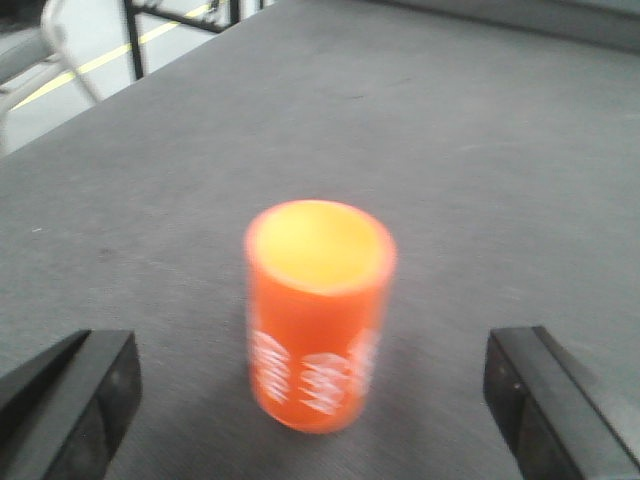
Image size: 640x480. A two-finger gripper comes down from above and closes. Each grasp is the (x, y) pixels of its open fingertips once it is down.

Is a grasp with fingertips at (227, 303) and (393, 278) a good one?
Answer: Yes

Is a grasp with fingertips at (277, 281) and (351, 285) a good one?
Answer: No

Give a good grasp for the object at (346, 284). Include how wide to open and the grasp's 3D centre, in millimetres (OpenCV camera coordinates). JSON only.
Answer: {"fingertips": [[222, 297], [404, 313]], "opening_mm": 66, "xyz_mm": [1, 31, 179]}

